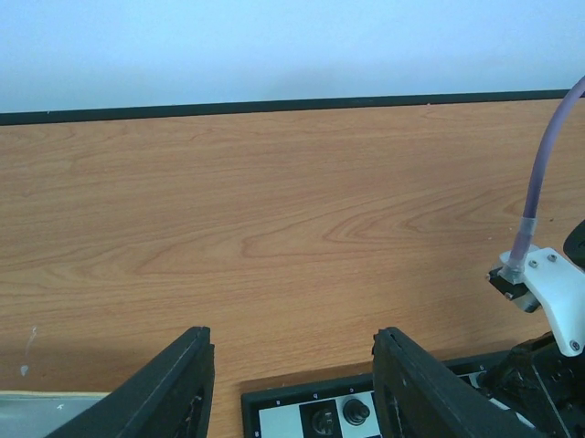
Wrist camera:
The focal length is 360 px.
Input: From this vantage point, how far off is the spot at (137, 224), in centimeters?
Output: 37.7 centimeters
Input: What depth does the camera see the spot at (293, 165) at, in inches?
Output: 17.4 inches
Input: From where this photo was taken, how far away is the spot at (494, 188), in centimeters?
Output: 46.3 centimeters
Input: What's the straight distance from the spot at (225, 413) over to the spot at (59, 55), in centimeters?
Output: 42.0 centimeters
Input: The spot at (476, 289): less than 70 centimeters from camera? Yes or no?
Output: yes
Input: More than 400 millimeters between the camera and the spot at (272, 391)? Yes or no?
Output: no
